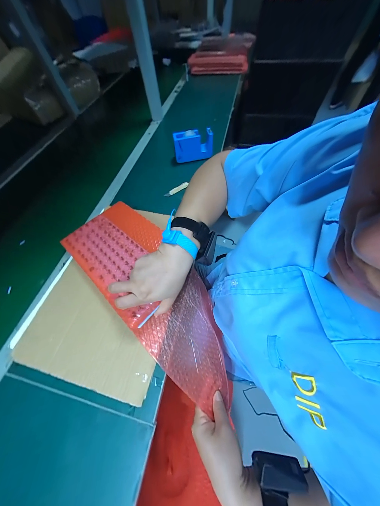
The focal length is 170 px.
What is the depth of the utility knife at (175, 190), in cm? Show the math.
Edge pixels: (165, 196), (188, 183)
True size across the line of sight: about 8.4 cm
Size in pixels = sqrt((188 - 165)^2 + (196 - 183)^2) = 26 px
Depth = focal length * true size / size in pixels = 170 * 8.4 / 26 = 54.9 cm
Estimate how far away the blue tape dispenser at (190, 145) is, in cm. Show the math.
Edge pixels: (174, 145), (213, 145)
True size across the line of sight: about 13.4 cm
Size in pixels = 213 - 174 = 39 px
Depth = focal length * true size / size in pixels = 170 * 13.4 / 39 = 58.4 cm
